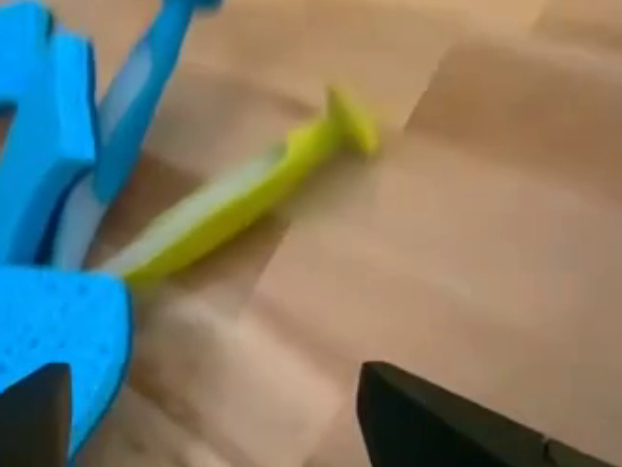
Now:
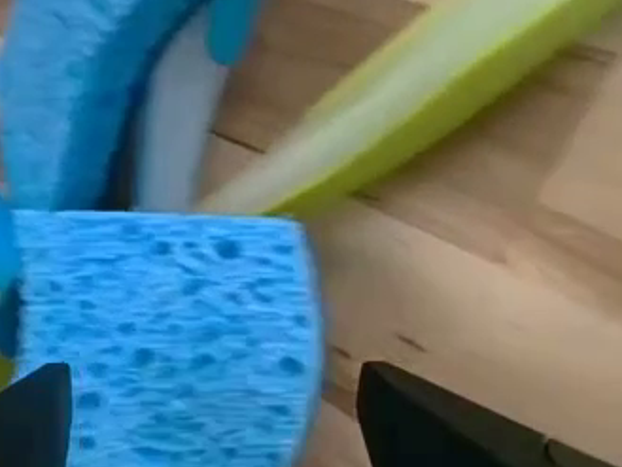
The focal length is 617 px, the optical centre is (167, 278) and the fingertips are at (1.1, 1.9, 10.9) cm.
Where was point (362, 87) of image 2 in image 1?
[165, 219]
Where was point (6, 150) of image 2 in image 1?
out of view
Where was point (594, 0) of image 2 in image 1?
[275, 188]
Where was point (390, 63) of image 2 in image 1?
[179, 208]
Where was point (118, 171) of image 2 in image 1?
[42, 255]
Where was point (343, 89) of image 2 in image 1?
[158, 219]
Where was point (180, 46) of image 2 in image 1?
[79, 190]
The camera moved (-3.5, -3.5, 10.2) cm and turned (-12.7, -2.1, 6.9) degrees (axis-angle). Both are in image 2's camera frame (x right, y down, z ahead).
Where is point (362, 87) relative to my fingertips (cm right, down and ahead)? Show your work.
Same point in image 1: (165, 219)
Lens distortion: small
Corrected for the turn = (165, 219) rotated by (12.7, 2.1, -6.9) degrees = (172, 75)
Shift in x = 172 - 362 = -190 px
Pixels from centre = 172 - 167 = 5 px
Depth = (focal length × move right - pixels from centre × move ahead) / shift = (617 × (-3.5) - 5 × 10.2) / (-190) = (-2159.5 - 51) / (-190) = -2210.5 / (-190) = 11.6 cm
Right of the camera = (x - centre x) × depth / focal length = (362 - 167) × 11.6 / 617 = 3.7 cm
Down from the camera = (y - centre y) × depth / focal length = (87 - 278) × 11.6 / 617 = -3.6 cm
From the fingertips = (right, down, depth) - fingertips = (3.7, -3.6, 11.6) - (1.1, 1.9, 10.9) = (2.6, -5.5, 0.7) cm
Between the fingers? no
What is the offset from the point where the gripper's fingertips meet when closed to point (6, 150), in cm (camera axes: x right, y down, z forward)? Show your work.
Same point in image 1: out of view, so can't triangulate
Depth ≈ 17.6 cm
Right of the camera = (x - centre x) × depth / focal length = (6 - 167) × 17.6 / 617 = -4.6 cm
Down from the camera = (y - centre y) × depth / focal length = (150 - 278) × 17.6 / 617 = -3.7 cm
From the fingertips = (right, down, depth) - fingertips = (-4.6, -3.7, 17.6) - (1.1, 1.9, 10.9) = (-5.7, -5.6, 6.7) cm
Between the fingers? no
